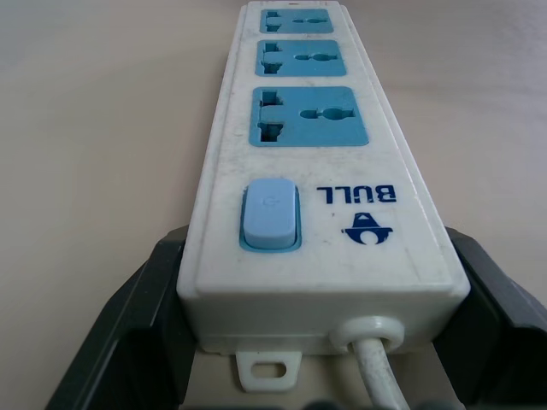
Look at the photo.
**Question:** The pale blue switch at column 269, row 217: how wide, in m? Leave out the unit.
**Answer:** 0.011

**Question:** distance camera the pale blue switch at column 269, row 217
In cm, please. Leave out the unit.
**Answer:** 7.1

